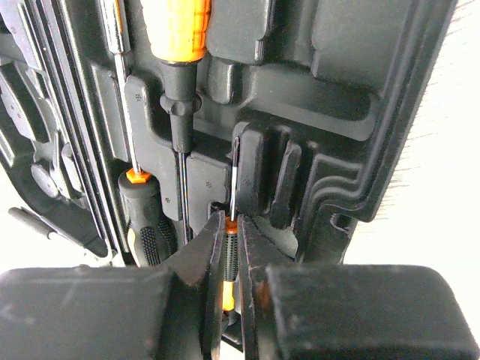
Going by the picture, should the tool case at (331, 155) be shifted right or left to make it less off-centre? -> left
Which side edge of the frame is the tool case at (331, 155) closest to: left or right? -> right
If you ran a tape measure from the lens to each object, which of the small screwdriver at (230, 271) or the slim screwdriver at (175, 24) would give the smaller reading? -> the slim screwdriver
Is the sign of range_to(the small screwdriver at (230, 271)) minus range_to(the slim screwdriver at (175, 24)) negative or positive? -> positive
